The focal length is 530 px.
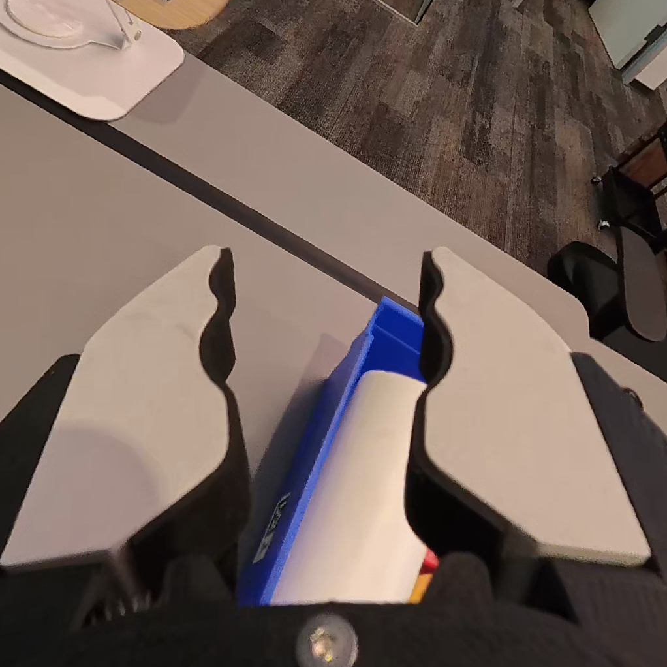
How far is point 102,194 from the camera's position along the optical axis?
416 mm

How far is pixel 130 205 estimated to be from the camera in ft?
1.390

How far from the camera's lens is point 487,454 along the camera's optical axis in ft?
0.249

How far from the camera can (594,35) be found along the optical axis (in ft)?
12.358

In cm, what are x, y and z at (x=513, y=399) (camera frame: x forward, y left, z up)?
(8.4, -2.8, -1.0)

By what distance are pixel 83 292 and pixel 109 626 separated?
0.361 m

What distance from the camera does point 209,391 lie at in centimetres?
8.5

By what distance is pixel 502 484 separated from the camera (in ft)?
0.237

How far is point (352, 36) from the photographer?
2156 millimetres

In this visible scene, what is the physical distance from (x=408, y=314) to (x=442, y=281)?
0.255 meters

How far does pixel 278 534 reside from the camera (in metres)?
0.285

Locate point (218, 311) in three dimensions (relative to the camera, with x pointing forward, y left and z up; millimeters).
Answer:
(103, 23, 5)

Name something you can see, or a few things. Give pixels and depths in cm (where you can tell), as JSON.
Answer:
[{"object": "white roll", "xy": [357, 488], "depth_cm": 28.5}, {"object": "blue bin", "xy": [305, 466]}]
